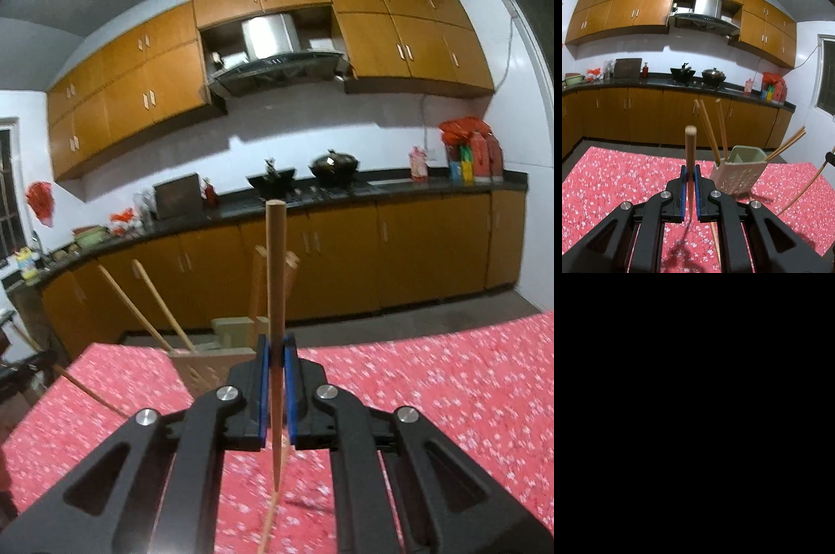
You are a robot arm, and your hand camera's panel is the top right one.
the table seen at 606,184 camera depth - 27.4 centimetres.
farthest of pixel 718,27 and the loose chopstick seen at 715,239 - Pixel 718,27.
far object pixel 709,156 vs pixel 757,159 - Pixel 709,156.
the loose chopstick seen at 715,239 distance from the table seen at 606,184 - 31.1 centimetres.
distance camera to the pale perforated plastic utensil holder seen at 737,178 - 28.5 centimetres.
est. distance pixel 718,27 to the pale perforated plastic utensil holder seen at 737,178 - 171.8 centimetres.
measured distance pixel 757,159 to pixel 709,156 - 125.1 centimetres.
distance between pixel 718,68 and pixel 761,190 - 179.2 centimetres.
